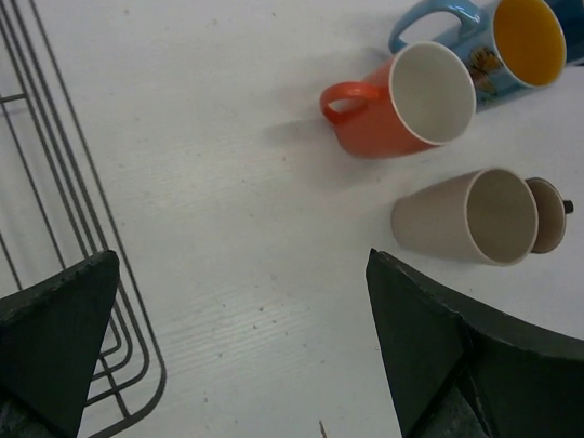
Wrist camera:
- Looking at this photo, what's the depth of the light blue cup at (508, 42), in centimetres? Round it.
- Around 38 cm.
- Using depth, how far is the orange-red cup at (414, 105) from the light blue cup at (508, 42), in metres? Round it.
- 0.11 m
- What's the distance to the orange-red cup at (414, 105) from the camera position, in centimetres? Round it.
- 38 cm from the camera.
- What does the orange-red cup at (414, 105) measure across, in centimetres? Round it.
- 7 cm, roughly.
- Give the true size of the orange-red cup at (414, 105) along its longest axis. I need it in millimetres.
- 115 mm or so.
